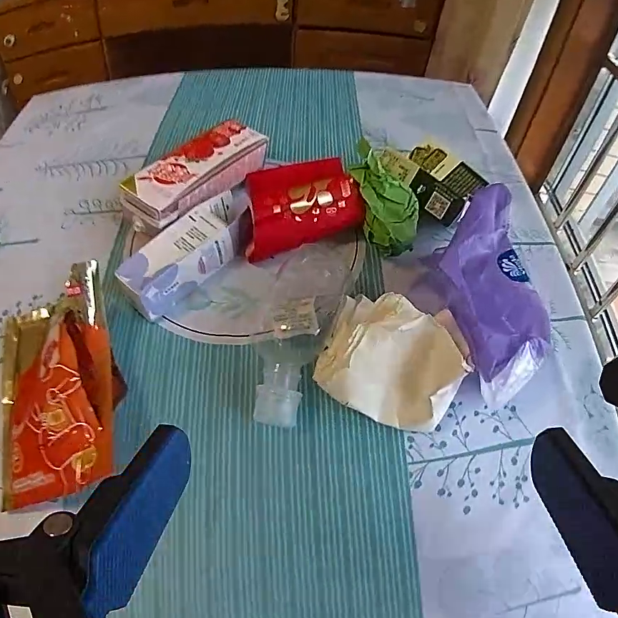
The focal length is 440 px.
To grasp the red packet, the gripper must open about 9 cm.
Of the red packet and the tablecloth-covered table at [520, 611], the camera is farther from the red packet.
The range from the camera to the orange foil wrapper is 23 cm.
